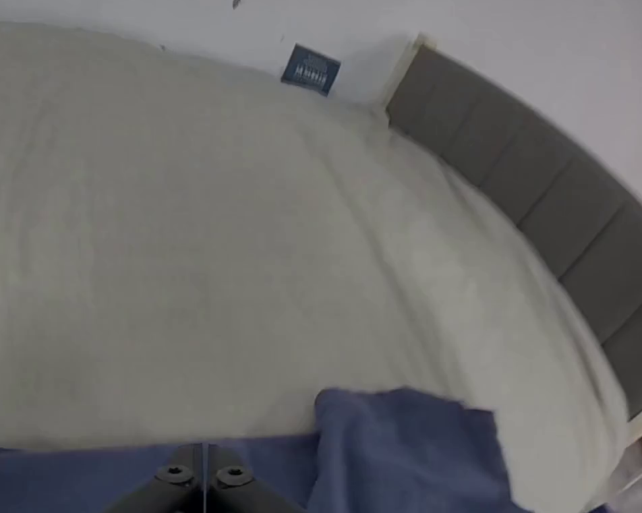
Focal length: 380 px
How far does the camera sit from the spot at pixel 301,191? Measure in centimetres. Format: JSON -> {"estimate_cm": 49.7}
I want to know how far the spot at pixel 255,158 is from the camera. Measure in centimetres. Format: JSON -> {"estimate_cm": 50.2}
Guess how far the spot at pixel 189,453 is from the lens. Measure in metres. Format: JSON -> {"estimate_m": 0.095}
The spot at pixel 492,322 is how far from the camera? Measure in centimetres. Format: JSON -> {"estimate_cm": 53.3}
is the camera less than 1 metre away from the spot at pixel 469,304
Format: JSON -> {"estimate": true}
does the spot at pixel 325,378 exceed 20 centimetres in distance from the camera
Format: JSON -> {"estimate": true}
